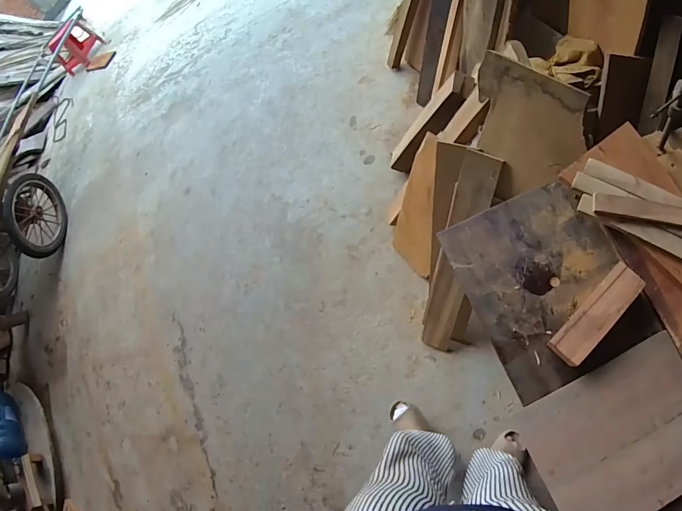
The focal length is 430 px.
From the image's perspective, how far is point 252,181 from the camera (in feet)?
6.530

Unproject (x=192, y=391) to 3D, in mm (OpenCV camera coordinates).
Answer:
(-690, 560, 1740)

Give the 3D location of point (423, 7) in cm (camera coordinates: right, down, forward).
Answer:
(26.5, -104.8, 154.3)

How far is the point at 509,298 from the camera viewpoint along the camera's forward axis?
2.143ft

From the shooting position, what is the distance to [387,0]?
7.169 feet

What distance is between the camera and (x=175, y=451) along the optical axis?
5.557 feet

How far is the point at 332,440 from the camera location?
144.9 centimetres

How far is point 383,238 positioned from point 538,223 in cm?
96.8

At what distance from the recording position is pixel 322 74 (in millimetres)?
2082

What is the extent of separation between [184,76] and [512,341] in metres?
2.794

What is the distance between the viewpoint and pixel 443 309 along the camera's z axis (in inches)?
52.97

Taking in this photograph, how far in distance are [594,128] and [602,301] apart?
69.3cm

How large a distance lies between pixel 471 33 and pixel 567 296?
1112mm

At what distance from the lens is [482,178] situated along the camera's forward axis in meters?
1.077

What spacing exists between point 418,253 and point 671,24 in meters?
1.077

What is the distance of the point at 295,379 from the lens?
1.584 metres

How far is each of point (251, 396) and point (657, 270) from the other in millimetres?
1484

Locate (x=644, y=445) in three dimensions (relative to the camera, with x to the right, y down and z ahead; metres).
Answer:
(0.457, 0.294, 0.481)
